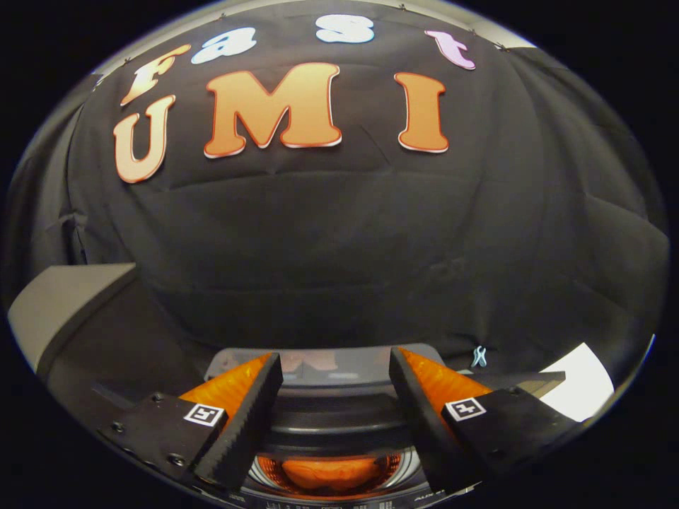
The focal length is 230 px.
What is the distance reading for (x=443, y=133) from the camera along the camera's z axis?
546 millimetres

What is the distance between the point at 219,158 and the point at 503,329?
4.921 ft

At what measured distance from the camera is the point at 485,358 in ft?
3.04

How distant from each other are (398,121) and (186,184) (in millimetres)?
659

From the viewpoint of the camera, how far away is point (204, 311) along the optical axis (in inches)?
28.54

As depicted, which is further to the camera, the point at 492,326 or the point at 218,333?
the point at 492,326

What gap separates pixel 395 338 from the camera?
849 mm

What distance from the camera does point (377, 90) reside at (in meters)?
0.48

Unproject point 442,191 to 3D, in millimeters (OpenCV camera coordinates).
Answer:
(315, -223, 623)

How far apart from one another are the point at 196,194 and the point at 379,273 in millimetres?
636

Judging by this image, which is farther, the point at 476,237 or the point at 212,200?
the point at 476,237

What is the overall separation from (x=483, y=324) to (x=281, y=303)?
0.92 m

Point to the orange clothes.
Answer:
(329,471)

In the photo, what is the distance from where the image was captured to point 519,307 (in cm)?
86.2

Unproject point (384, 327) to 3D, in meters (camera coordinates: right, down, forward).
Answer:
(0.172, 0.319, 0.816)

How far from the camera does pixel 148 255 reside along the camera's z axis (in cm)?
61.6

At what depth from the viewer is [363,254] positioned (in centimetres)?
68.4

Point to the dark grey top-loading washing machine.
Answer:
(334, 413)
